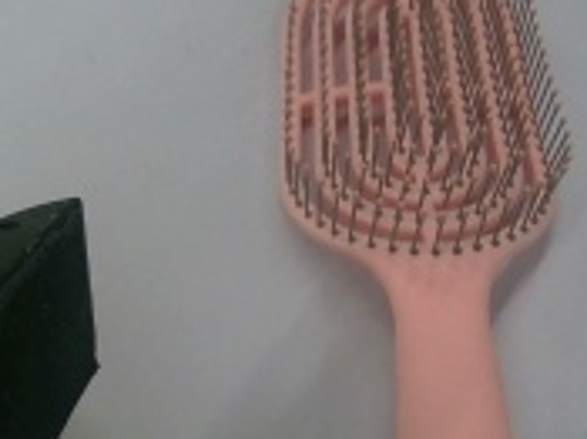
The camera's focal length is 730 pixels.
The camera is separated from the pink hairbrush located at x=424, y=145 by 0.188 m.
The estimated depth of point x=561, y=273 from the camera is 0.183 m.
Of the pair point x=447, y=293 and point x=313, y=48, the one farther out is point x=313, y=48.
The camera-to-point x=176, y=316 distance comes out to 0.181 m.
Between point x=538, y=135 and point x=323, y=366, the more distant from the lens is point x=538, y=135.
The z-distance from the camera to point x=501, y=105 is 0.199 m.
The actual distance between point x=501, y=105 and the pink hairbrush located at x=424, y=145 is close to 0.028 m.
